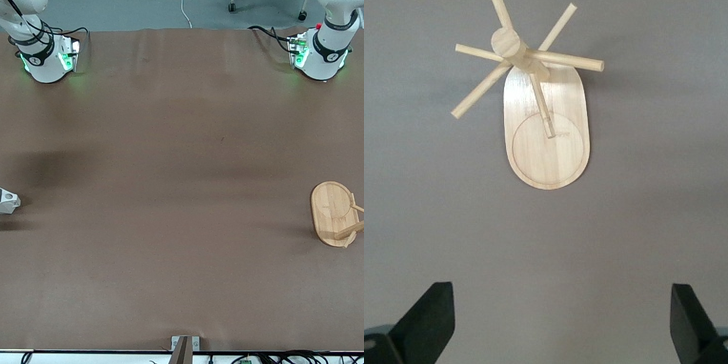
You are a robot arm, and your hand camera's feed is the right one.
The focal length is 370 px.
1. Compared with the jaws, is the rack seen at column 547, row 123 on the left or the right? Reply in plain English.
In the photo, the rack seen at column 547, row 123 is found to the left of the gripper.
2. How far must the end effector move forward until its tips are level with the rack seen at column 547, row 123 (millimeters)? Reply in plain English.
The approach-axis offset between the TCP and the rack seen at column 547, row 123 is 283 millimeters.
